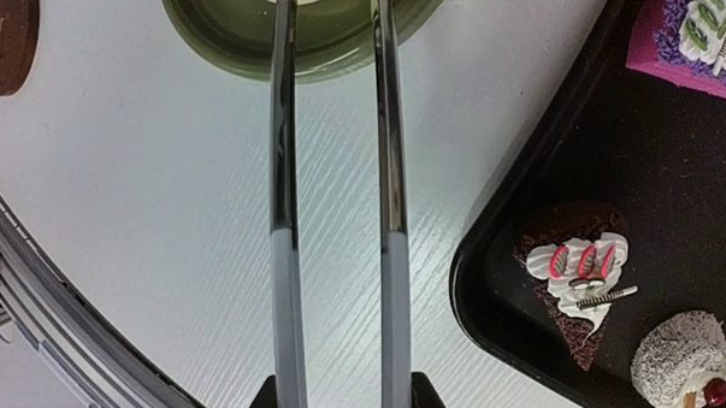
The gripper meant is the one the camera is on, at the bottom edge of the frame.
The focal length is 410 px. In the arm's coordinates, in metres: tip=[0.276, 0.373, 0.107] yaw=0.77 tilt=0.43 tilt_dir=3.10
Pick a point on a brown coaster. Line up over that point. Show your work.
Brown coaster: at (12, 11)
Where the gripper would land: (347, 394)
Offset right in the image ~ -0.328 m
Offset up in the image ~ 0.176 m
Image right, in the arm's axes = (cos(yaw), sin(yaw)) = (cos(0.77), sin(0.77)) = (0.718, 0.696)
Image up, in the arm's axes = (-sin(yaw), cos(yaw)) = (-0.696, 0.718)
Move = offset right * image right + offset up * image up = -0.328 * (0.718, 0.696) + 0.176 * (-0.696, 0.718) = (-0.358, -0.102) m
Goal = tip + move = (0.276, 0.373) + (-0.358, -0.102) = (-0.082, 0.271) m
Distance to move = sqrt((-0.358)**2 + (-0.102)**2) = 0.372 m
Lined up to begin with (within 0.02 m)? 0.372 >= 0.02, so no
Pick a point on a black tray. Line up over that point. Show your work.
Black tray: at (632, 141)
Where the gripper would land: (347, 394)
Offset right in the image ~ 0.101 m
Offset up in the image ~ 0.060 m
Image right, in the arm's axes = (cos(yaw), sin(yaw)) = (cos(0.77), sin(0.77)) = (0.718, 0.696)
Image up, in the arm's axes = (-sin(yaw), cos(yaw)) = (-0.696, 0.718)
Move = offset right * image right + offset up * image up = 0.101 * (0.718, 0.696) + 0.060 * (-0.696, 0.718) = (0.031, 0.113) m
Goal = tip + move = (0.276, 0.373) + (0.031, 0.113) = (0.307, 0.486) m
Distance to move = sqrt(0.031**2 + 0.113**2) = 0.117 m
Lined up to begin with (within 0.02 m)? 0.117 >= 0.02, so no
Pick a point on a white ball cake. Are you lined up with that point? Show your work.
White ball cake: at (684, 356)
Where the gripper would land: (347, 394)
Offset right in the image ~ 0.137 m
Offset up in the image ~ -0.037 m (measured in the arm's xy plane; from this camera angle, the point appears above the landing spot)
Image right, in the arm's axes = (cos(yaw), sin(yaw)) = (cos(0.77), sin(0.77)) = (0.718, 0.696)
Image up, in the arm's axes = (-sin(yaw), cos(yaw)) = (-0.696, 0.718)
Move = offset right * image right + offset up * image up = 0.137 * (0.718, 0.696) + (-0.037) * (-0.696, 0.718) = (0.124, 0.069) m
Goal = tip + move = (0.276, 0.373) + (0.124, 0.069) = (0.400, 0.442) m
Distance to move = sqrt(0.124**2 + 0.069**2) = 0.142 m
Lined up (within 0.02 m)? 0.142 >= 0.02, so no
